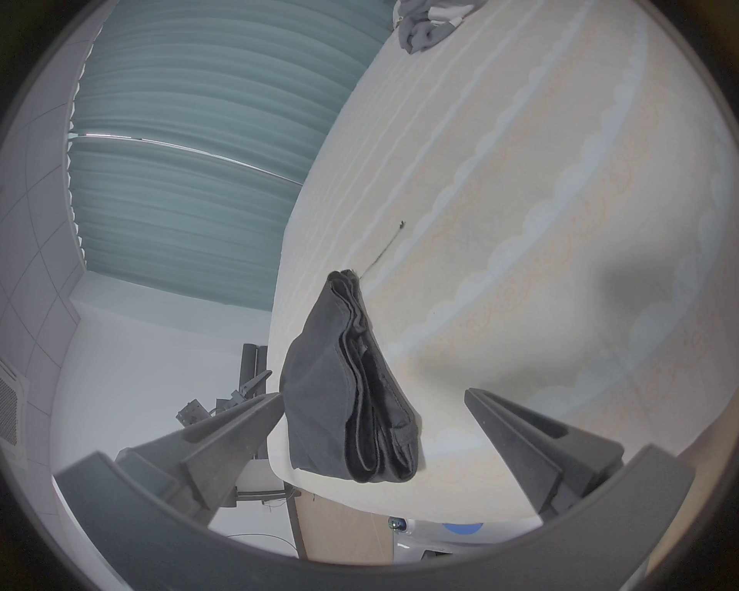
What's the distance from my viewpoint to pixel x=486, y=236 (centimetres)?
Around 11.0 centimetres
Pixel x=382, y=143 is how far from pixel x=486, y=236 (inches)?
Around 10.3 inches
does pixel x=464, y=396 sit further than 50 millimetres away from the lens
Yes
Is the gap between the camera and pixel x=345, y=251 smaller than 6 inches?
No
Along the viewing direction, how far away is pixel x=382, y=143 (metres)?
Around 0.267 metres
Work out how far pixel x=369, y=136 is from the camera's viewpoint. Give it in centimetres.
Around 32.4 centimetres
